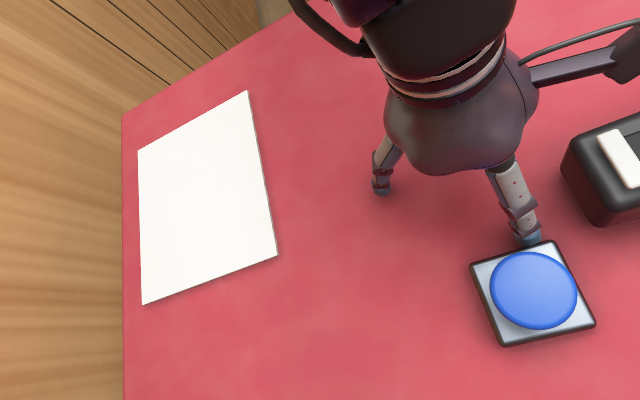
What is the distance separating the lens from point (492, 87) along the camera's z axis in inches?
7.20

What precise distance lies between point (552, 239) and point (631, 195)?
2.84 inches

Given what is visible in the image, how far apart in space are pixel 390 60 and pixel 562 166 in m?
0.212

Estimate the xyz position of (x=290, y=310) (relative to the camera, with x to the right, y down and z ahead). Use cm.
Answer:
(-3.0, 11.2, 36.9)

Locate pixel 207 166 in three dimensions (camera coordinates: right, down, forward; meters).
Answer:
(-0.146, -0.043, 0.471)

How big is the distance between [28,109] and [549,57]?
71.2 centimetres

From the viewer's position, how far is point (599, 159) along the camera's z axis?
0.240m

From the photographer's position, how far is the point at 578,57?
19.2 centimetres

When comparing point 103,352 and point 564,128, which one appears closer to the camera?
point 564,128

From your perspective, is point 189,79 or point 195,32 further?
point 195,32

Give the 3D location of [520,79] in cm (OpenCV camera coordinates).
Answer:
(10.6, -6.4, 19.2)

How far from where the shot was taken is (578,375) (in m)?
0.260

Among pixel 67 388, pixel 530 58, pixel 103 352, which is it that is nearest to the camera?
pixel 530 58

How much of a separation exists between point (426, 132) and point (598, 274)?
0.617 feet

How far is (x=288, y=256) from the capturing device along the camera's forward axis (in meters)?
0.388

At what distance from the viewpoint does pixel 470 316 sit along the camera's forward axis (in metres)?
0.299

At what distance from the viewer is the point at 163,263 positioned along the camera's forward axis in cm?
45.5

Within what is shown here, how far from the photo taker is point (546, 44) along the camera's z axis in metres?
0.335

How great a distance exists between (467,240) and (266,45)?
364mm

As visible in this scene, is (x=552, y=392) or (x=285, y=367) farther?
(x=285, y=367)

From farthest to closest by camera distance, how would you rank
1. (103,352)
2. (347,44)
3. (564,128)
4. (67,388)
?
1. (103,352)
2. (67,388)
3. (564,128)
4. (347,44)

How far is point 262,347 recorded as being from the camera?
37.1cm

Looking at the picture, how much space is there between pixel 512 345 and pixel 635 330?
0.263 feet
